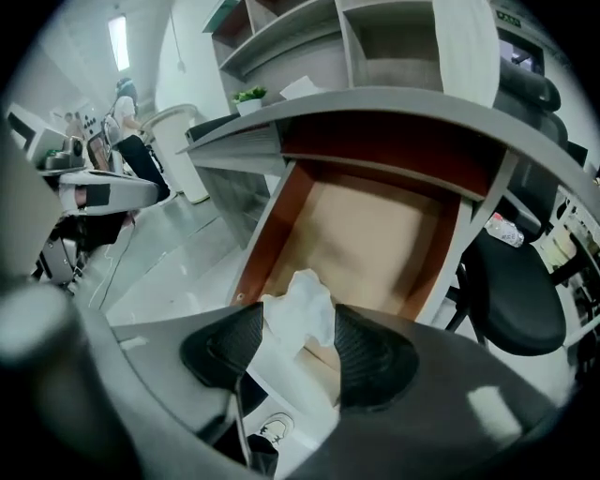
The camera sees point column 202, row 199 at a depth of 40.7 in.
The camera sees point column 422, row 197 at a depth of 5.1 in.
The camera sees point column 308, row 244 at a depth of 7.6 in.
